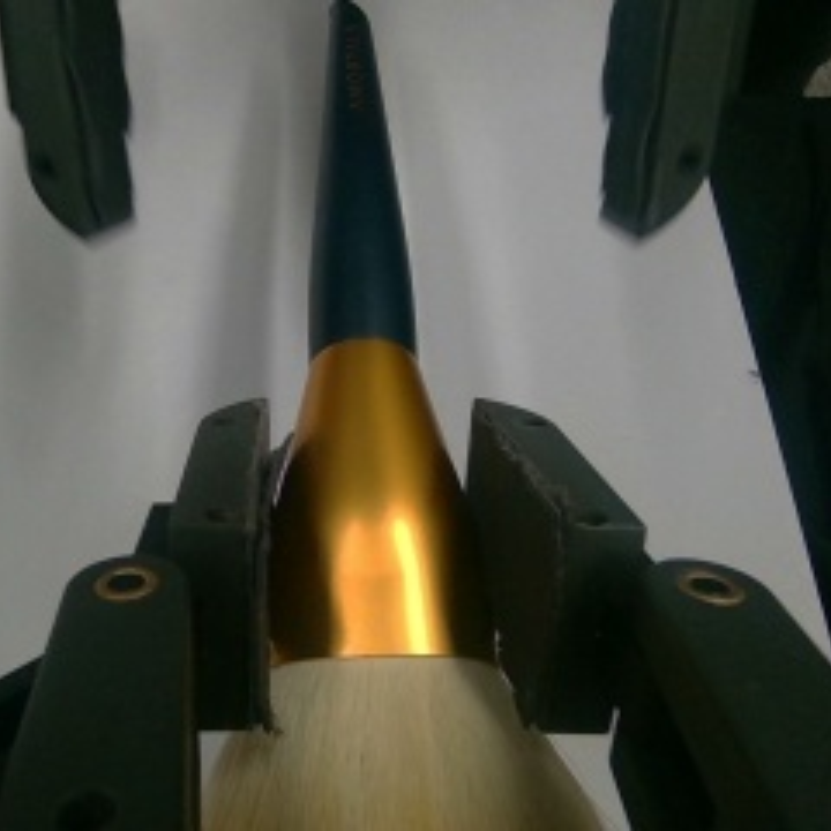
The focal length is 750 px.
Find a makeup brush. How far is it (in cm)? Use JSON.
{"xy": [399, 753], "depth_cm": 6.3}
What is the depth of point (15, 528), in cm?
18.6
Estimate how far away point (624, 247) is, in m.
0.205
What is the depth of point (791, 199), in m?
0.260
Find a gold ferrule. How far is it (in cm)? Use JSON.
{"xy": [372, 562], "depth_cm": 7.6}
